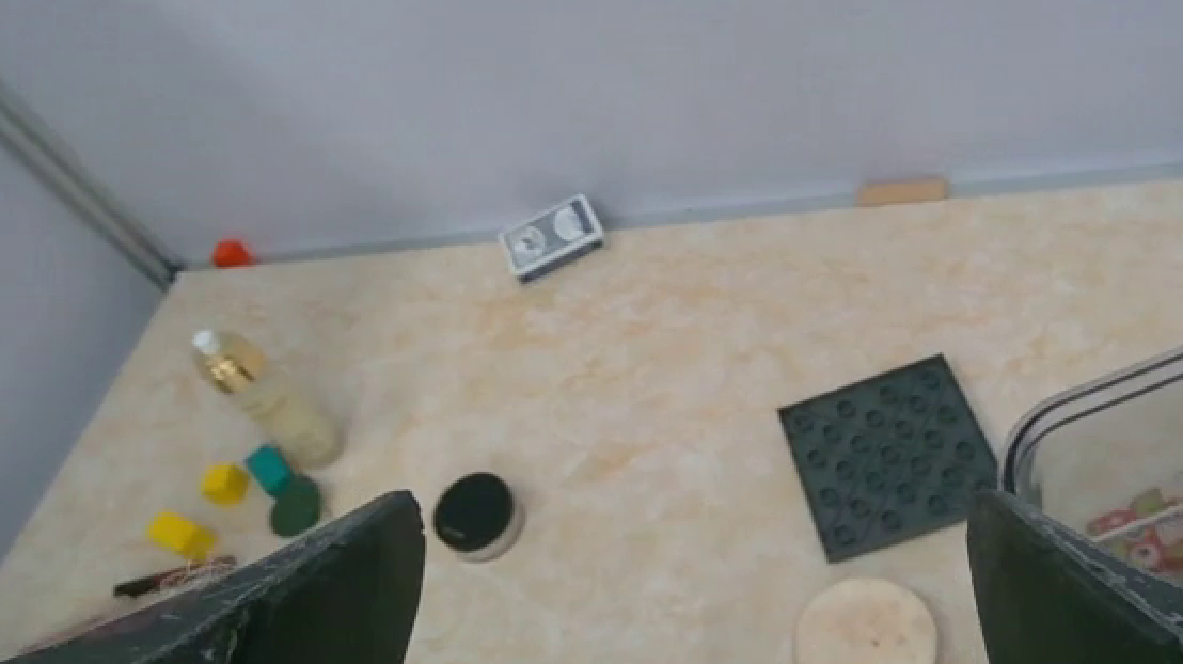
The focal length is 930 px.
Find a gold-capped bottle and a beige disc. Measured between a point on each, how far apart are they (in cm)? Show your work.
Gold-capped bottle: at (280, 408), depth ≈ 71.9 cm
Beige disc: at (865, 637), depth ≈ 56.4 cm
Offset in the image plane ≈ 45.3 cm
Depth offset = 71.9 − 56.4 = 15.5 cm
Straight-line distance = √(offset in the image plane² + depth offset²) = √(45.3² + 15.5²) = 47.9 cm
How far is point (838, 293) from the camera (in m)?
0.747
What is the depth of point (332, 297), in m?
0.911
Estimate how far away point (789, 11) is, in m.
0.699
